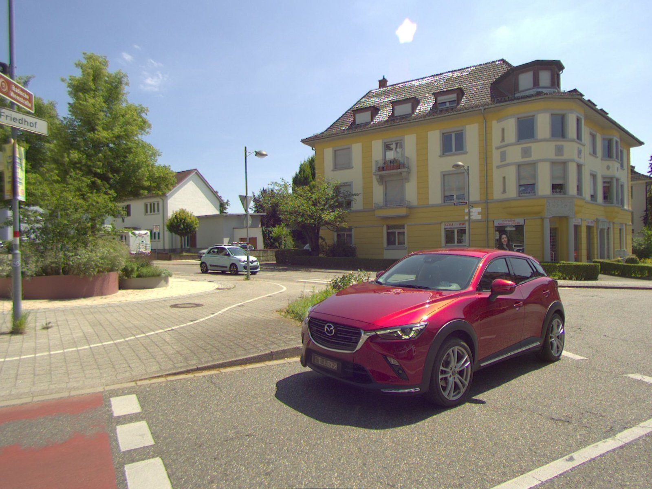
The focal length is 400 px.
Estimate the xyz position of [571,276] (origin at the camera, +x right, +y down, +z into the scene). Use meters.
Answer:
(12.36, 1.56, 20.27)

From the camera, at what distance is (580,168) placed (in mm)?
27714

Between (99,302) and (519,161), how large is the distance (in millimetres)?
25923

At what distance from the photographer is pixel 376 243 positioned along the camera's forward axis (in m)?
32.5

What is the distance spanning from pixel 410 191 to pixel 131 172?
63.9 feet

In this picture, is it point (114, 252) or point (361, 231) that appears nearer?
point (114, 252)

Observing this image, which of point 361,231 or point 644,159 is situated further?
point 644,159

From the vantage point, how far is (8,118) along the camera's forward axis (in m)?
6.34

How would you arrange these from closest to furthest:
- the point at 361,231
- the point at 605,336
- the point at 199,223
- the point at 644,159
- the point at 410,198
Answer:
1. the point at 605,336
2. the point at 410,198
3. the point at 361,231
4. the point at 199,223
5. the point at 644,159

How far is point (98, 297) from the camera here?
10.2 metres

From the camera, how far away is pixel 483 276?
4596mm

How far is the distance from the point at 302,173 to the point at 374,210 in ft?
55.8

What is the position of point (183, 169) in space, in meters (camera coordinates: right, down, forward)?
(-17.32, -8.82, 48.80)

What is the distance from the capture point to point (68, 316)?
7.50m

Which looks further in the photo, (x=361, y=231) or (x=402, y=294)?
(x=361, y=231)

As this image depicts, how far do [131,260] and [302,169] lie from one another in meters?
34.9

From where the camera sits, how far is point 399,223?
32.2 m

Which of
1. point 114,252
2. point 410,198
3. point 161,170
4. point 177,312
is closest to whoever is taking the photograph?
point 177,312

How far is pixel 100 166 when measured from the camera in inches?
905

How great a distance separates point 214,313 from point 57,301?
414 centimetres

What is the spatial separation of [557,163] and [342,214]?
52.5 feet

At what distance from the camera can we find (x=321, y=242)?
3511 centimetres

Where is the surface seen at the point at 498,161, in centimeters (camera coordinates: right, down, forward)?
(1184, -543, 2770)
